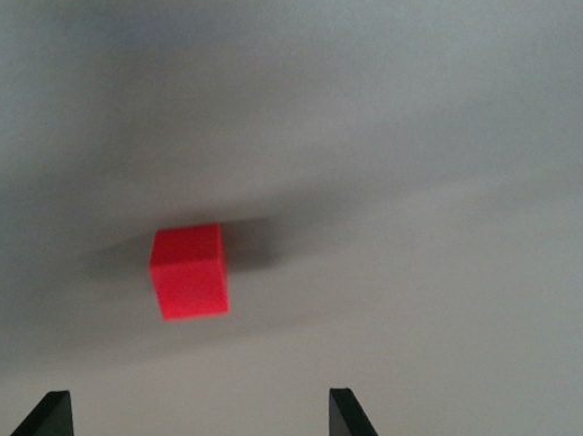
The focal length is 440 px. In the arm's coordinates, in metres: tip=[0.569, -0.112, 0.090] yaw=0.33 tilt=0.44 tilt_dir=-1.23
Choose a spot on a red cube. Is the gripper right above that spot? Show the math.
Red cube: pixel (188, 272)
Where the gripper would land: (205, 294)
Error right in the picture ~ -0.008 m
Error up in the picture ~ 0.012 m
Picture right, in the arm's axes = (cos(yaw), sin(yaw)) = (cos(0.33), sin(0.33)) = (0.946, 0.324)
Picture up, in the arm's axes = (-sin(yaw), cos(yaw)) = (-0.324, 0.946)
Move = error right * picture right + error up * picture up = -0.008 * (0.946, 0.324) + 0.012 * (-0.324, 0.946) = (-0.011, 0.009) m
Goal = tip + move = (0.569, -0.112) + (-0.011, 0.009) = (0.558, -0.103) m
Distance to move = sqrt((-0.011)**2 + 0.009**2) = 0.014 m
Lined up (within 0.02 m)? 0.014 < 0.02, so yes
